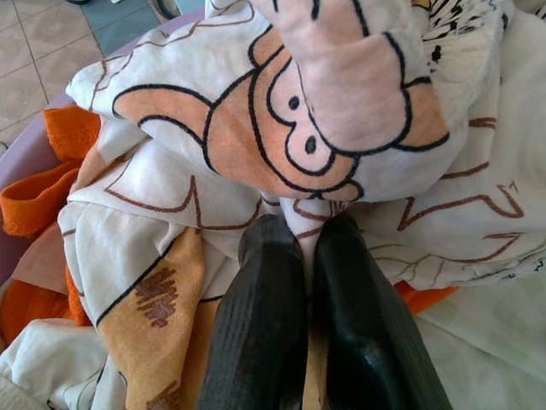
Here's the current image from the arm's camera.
the spot at pixel (x=93, y=165) or the spot at pixel (x=504, y=77) nearer to camera
=> The spot at pixel (x=504, y=77).
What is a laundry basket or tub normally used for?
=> It is normally used for holding or carrying clothes and other laundry.
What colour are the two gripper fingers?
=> The gripper fingers are black.
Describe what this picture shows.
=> Two dark gripper fingers reach into a heap of fabric in a purple container, with a cartoon-print cloth in front of them and a tiled floor in the corner.
Find the distance between the white cartoon-print cloth at (x=255, y=111) and the camera. Report lengths in centimetres.
=> Approximately 7 centimetres.
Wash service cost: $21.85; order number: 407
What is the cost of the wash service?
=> The wash service costs $21.85.
Tell me how far into the scene the spot at pixel (x=266, y=61) sits, measured from the camera. Report lengths in centimetres.
=> Approximately 8 centimetres.
